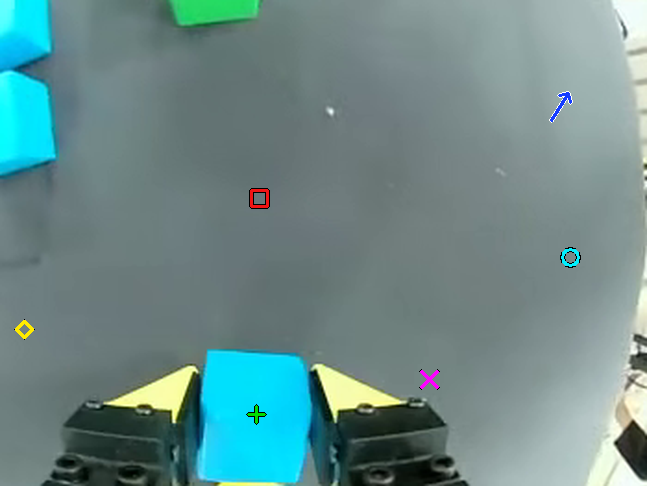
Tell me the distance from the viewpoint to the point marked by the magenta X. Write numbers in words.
one hundred sixty-nine millimetres

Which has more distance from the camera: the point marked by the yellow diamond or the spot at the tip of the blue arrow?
the spot at the tip of the blue arrow

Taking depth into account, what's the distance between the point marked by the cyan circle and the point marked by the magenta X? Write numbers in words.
one hundred one millimetres

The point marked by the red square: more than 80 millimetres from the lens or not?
yes

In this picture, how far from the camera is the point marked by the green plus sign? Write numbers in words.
ninety-two millimetres

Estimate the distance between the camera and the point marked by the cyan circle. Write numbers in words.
one hundred eighty-one millimetres

